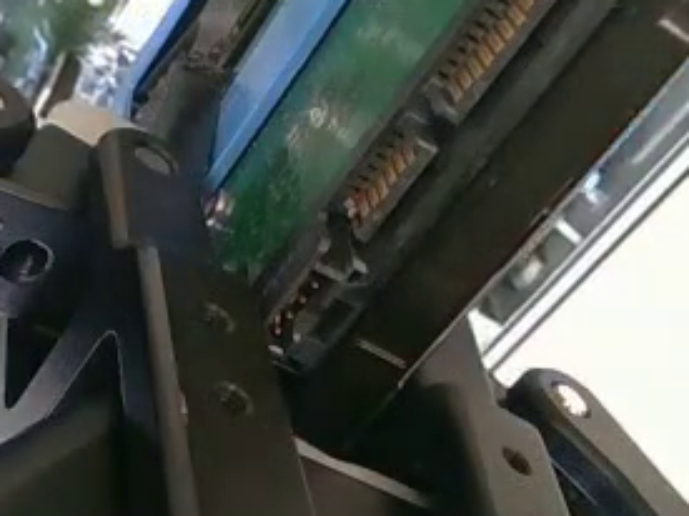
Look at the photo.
| pixel (582, 336)/pixel (184, 444) closer to camera | Pixel (184, 444). |
| d(pixel (625, 36), pixel (184, 444)) | 5.6 cm. |
| distance camera to pixel (116, 66) | 47.1 cm. |
| Euclidean pixel (321, 6)–pixel (251, 13) | 2.9 cm. |
| camera-to-pixel (625, 36) distance | 9.6 cm. |
